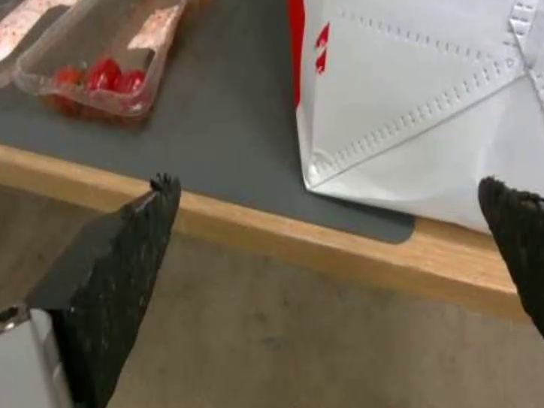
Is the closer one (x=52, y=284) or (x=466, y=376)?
(x=52, y=284)

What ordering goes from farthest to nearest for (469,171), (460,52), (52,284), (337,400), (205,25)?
(337,400) → (205,25) → (469,171) → (460,52) → (52,284)

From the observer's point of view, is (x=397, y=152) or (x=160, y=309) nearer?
(x=397, y=152)

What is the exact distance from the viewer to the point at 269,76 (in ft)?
1.091

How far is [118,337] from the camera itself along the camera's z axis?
8.7 cm

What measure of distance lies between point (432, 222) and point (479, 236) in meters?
0.031

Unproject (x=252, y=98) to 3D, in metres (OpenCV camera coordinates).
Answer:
(-0.015, -0.068, 0.316)

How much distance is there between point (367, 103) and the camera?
20.6 centimetres

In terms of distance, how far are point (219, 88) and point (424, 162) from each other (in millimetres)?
187

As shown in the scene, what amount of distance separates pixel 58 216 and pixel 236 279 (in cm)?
60.0

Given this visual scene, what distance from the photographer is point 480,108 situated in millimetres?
180

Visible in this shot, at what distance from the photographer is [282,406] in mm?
927

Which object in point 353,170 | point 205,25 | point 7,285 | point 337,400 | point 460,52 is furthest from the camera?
point 7,285

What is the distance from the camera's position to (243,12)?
391 mm

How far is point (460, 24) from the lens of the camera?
165mm

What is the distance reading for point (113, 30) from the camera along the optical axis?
0.355 meters

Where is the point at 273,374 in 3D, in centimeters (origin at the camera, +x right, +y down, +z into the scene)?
(0.6, 33.3, 96.9)

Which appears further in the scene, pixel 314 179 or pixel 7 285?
pixel 7 285

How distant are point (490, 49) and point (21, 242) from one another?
1334mm

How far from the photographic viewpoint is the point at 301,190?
260 millimetres

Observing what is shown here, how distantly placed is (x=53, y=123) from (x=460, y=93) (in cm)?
29.2

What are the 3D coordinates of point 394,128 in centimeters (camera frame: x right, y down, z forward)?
(7.1, -3.2, 20.5)

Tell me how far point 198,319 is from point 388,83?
3.081ft
